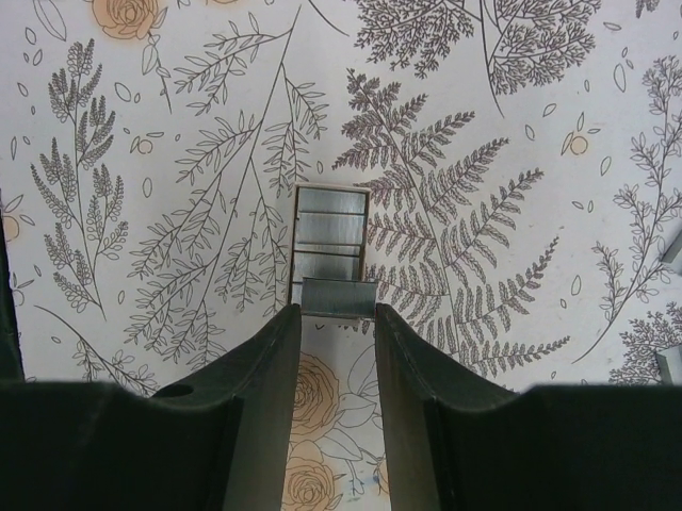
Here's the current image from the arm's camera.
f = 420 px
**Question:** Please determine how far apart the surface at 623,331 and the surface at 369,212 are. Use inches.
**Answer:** 4.8 inches

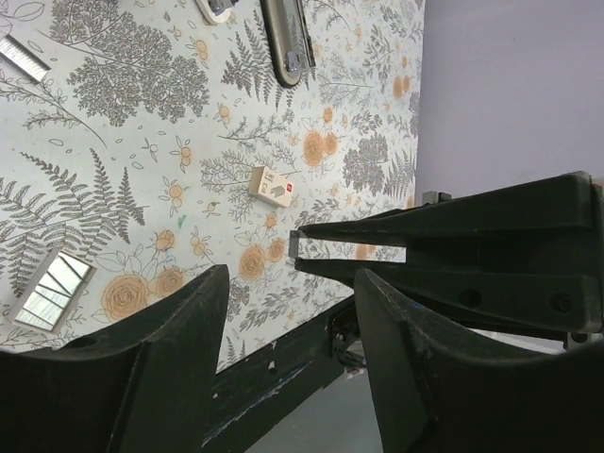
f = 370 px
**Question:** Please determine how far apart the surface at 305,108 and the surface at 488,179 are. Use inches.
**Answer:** 18.6 inches

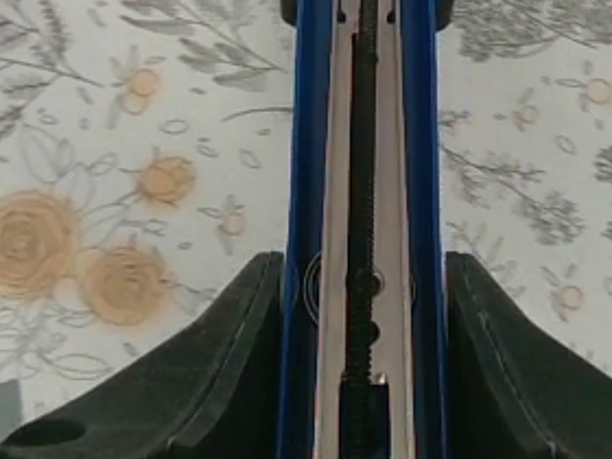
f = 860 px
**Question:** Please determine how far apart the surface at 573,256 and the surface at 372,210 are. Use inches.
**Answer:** 7.0 inches

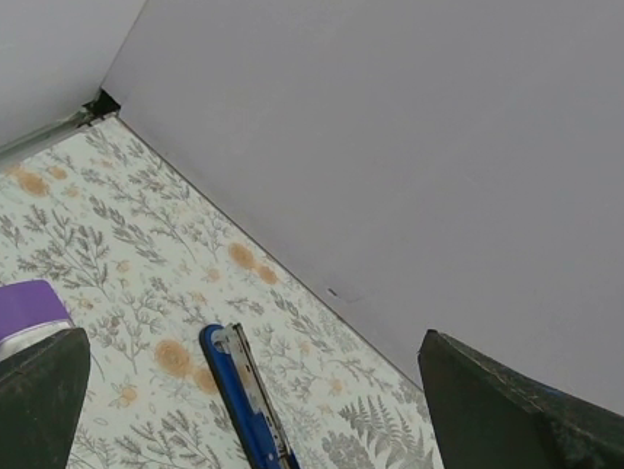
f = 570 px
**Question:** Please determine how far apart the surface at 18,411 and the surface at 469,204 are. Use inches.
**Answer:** 25.0 inches

